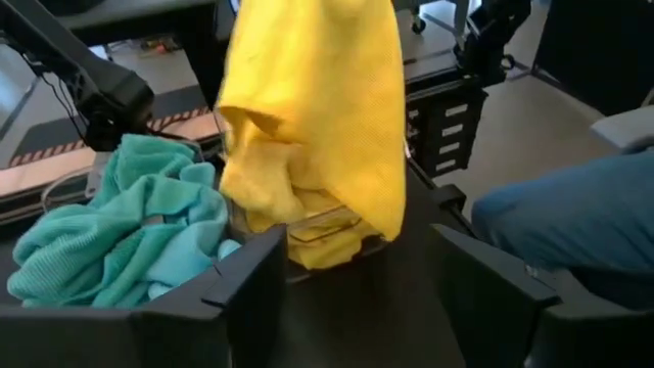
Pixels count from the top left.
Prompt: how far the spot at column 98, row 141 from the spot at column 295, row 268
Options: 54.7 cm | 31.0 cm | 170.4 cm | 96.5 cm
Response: 31.0 cm

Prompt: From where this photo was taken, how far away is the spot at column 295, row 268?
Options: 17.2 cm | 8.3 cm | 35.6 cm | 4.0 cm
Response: 35.6 cm

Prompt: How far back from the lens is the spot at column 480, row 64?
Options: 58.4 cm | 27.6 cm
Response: 58.4 cm

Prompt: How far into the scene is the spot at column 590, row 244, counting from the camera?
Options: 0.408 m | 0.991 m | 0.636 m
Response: 0.636 m

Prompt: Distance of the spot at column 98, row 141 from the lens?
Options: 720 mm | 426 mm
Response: 426 mm

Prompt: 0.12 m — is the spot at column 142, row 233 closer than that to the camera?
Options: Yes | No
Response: No

